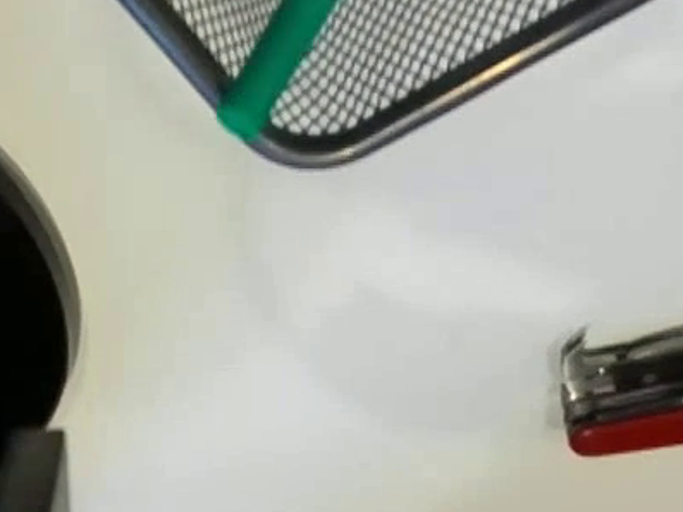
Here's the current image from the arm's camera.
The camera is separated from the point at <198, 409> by 46.9 cm.
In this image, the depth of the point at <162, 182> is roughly 39.6 cm.
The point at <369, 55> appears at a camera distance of 25.6 cm.
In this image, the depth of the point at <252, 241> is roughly 41.4 cm.
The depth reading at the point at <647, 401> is 45.4 cm.
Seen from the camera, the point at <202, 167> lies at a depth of 39.3 cm.
